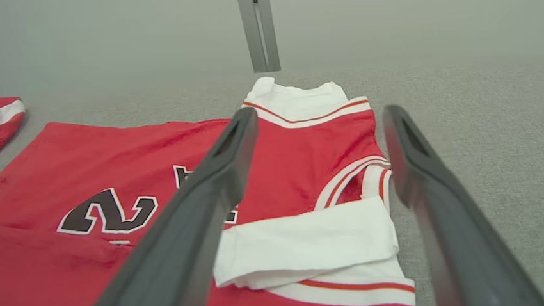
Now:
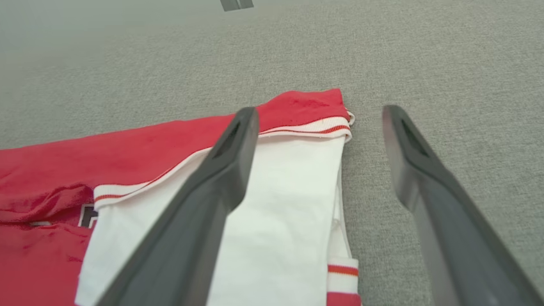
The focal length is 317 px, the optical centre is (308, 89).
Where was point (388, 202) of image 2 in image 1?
hidden
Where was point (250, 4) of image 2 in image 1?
[278, 68]
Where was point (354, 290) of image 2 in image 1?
[412, 304]
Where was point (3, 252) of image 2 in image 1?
[88, 265]
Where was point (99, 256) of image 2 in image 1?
hidden
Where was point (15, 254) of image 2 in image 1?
[100, 267]
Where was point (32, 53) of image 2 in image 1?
[89, 94]
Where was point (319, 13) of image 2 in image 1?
[353, 80]
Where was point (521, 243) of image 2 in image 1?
out of view
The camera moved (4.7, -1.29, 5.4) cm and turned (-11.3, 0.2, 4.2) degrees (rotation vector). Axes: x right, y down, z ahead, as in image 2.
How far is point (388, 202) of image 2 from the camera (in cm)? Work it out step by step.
Same point in image 1: hidden, so can't triangulate
Depth by eye ≈ 19.6 cm
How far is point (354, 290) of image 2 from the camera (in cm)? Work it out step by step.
Same point in image 1: (412, 304)
Lens distortion: small
Corrected for the turn = (412, 304) rotated by (11.3, -0.2, -4.2) degrees = (412, 215)
Parallax in y = 215 - 290 = -75 px
Pixels from centre = 215 - 89 = 126 px
Depth = (focal length * move down - pixels from centre * move ahead) / parallax = (317 * (-1.29) - 126 * 5.4) / (-75) = (-408.93 - 680.4) / (-75) = -1089.33 / (-75) = 14.5 cm
